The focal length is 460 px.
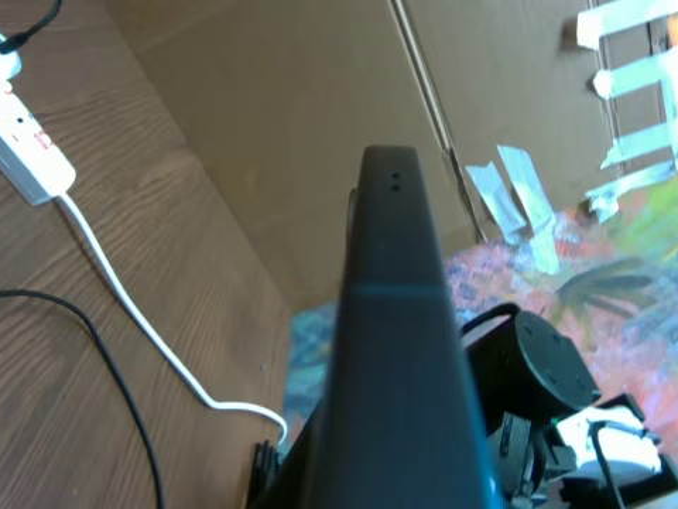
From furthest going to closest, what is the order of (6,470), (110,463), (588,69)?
(588,69) → (110,463) → (6,470)

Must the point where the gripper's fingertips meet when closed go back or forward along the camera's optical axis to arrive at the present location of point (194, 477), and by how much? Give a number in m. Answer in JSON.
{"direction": "back", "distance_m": 0.031}

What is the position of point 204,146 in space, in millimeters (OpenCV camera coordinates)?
(-250, -201, 861)

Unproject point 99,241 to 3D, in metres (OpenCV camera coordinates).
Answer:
(-0.265, -0.015, 0.513)

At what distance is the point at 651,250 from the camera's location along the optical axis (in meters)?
1.00

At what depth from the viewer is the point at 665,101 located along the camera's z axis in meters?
0.84

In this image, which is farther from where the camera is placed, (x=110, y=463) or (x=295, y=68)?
(x=295, y=68)

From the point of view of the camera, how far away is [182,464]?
0.07 metres

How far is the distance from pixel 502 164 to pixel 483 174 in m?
0.04

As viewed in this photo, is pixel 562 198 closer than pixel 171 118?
No

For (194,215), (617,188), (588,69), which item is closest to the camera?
(194,215)

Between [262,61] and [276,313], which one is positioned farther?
[276,313]

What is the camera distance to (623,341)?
1.11 m

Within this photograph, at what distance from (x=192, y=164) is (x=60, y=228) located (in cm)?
39.5

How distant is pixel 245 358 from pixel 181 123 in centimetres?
44.0

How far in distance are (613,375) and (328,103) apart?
1000 mm

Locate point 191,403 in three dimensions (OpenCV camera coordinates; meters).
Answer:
(-0.175, 0.178, 0.550)

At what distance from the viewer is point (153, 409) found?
485 mm

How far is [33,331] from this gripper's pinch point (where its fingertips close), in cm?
38.9

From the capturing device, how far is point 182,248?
2.232 feet

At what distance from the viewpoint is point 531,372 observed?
0.22 m

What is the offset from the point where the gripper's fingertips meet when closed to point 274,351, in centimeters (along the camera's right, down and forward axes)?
(-12.0, 14.5, 75.8)

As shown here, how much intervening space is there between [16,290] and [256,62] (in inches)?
22.25

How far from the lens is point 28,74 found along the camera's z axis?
0.51 m

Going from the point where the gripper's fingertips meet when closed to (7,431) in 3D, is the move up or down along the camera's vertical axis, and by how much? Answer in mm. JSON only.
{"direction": "down", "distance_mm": 94}

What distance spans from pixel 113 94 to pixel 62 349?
16.52 inches

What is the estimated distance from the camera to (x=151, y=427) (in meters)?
0.47
